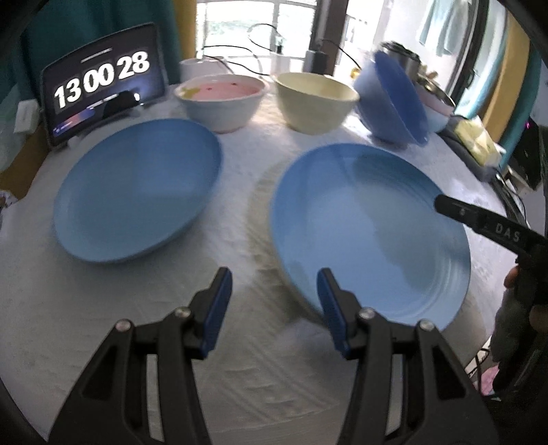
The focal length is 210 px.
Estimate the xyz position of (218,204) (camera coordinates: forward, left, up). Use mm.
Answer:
(182, 48, 14)

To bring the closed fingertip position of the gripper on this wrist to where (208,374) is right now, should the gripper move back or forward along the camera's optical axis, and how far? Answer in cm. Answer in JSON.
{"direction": "back", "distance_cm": 2.8}

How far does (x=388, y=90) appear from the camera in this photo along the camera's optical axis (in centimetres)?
27.8

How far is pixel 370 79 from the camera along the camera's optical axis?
0.205 meters

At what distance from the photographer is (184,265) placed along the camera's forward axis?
0.477ft

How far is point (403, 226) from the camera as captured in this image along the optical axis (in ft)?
0.571

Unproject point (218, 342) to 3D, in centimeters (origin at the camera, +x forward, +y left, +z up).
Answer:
(11.7, 3.5, -7.9)

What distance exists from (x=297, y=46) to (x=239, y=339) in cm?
227.4

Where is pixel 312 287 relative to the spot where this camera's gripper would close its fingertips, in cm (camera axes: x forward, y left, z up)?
(0.7, -2.8, -1.1)

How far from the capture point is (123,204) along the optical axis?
16.6cm

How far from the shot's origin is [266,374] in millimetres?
108

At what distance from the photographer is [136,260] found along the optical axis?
5.50 inches

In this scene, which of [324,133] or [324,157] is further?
[324,133]

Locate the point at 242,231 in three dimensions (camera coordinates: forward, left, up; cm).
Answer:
(16.9, 2.4, -0.9)

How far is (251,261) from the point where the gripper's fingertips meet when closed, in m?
0.029

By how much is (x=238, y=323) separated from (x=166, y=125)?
9.09 inches

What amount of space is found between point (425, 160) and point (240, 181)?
0.311m

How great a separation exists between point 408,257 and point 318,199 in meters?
0.099

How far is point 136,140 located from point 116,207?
97 mm

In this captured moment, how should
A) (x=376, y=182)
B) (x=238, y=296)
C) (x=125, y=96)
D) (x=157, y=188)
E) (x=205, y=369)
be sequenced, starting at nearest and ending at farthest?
(x=205, y=369) < (x=238, y=296) < (x=157, y=188) < (x=376, y=182) < (x=125, y=96)

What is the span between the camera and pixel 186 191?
0.181 m

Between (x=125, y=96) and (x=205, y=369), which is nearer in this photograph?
(x=205, y=369)

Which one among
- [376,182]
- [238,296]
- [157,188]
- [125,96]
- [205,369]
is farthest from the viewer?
[125,96]

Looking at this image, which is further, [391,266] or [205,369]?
[391,266]

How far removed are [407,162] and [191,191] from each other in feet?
0.747

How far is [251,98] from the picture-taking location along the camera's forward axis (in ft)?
0.670

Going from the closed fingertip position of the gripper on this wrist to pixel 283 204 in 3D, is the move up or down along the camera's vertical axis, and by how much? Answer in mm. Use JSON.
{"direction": "up", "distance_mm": 47}
